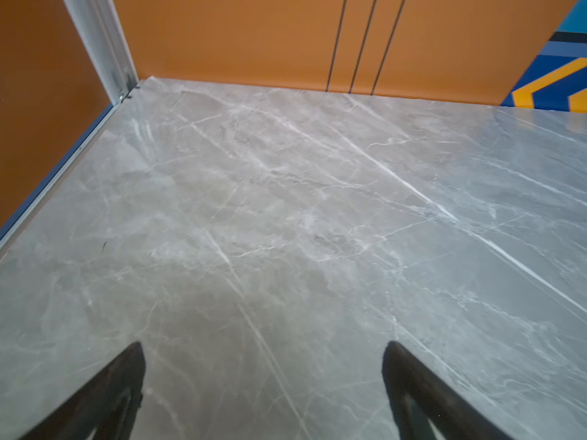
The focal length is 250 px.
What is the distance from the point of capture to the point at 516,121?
371mm

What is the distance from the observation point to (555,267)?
230mm

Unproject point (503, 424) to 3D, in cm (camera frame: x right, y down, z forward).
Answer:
(12.3, 11.3, 15.9)

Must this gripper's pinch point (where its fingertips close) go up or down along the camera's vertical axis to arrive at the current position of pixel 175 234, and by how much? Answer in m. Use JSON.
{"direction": "up", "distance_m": 0.037}

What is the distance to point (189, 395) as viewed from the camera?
0.14m

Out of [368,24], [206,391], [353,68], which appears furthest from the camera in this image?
[353,68]

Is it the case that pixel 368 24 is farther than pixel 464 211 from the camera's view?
Yes

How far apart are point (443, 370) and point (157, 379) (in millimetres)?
182

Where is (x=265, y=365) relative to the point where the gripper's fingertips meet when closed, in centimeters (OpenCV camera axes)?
(-1.0, 3.8, 6.3)

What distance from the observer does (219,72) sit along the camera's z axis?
38.5 cm

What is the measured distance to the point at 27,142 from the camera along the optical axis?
0.25 m

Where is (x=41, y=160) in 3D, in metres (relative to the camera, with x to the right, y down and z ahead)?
(-0.304, -0.067, 0.267)

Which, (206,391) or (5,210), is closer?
(206,391)

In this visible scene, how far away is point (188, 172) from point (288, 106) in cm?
17.2

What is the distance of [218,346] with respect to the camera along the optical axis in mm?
160

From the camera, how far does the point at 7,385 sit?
13.2cm

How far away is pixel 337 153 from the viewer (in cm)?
29.2

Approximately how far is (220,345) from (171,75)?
40.9 cm

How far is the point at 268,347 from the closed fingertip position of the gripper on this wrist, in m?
0.08

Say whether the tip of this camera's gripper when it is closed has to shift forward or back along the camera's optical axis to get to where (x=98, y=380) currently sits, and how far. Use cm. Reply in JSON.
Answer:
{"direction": "back", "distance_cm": 2.8}

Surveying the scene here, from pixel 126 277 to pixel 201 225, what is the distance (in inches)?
2.72

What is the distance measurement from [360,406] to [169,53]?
46.9cm

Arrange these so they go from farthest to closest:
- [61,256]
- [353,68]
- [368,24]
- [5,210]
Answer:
[353,68]
[368,24]
[5,210]
[61,256]

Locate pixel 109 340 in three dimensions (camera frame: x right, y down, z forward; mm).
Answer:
(-123, 75, 153)

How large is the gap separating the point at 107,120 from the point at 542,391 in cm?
46.3

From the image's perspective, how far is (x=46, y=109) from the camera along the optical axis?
0.873ft

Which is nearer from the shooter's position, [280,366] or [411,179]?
[280,366]
